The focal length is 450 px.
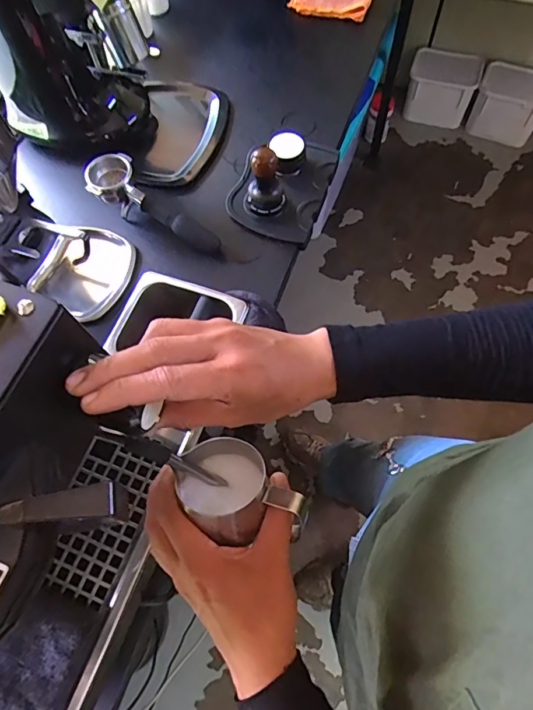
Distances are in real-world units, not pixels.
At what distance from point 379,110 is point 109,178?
1.566m

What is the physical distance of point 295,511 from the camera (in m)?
0.335

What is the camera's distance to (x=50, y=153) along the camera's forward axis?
811 mm

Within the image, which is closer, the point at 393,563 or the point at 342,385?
the point at 342,385

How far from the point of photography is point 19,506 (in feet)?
0.770

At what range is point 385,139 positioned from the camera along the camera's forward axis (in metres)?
2.009

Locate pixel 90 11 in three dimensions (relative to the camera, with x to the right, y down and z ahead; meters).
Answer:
(-0.241, -0.471, 0.623)

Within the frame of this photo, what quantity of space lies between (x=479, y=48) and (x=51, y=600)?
228.8 centimetres

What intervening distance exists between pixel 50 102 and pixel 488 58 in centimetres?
187.3

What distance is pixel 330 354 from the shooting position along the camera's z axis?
0.338 m

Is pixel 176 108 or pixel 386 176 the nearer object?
pixel 176 108

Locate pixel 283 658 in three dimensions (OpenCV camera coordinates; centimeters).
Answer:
(1.1, 20.9, 31.3)

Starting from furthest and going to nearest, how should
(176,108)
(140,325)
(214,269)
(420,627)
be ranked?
1. (176,108)
2. (140,325)
3. (214,269)
4. (420,627)

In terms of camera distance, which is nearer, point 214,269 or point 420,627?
point 420,627

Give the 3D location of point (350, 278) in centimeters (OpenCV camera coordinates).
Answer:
(32.2, -29.5, 175.1)

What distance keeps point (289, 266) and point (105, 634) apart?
525mm

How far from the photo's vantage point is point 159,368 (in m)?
0.273

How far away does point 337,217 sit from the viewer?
186.8 centimetres

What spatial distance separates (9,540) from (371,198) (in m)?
1.915

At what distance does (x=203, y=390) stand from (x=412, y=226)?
1.815 metres

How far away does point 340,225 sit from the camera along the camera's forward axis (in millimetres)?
1862

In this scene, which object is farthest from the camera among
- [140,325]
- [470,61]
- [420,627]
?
[470,61]

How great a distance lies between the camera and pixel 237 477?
393 mm
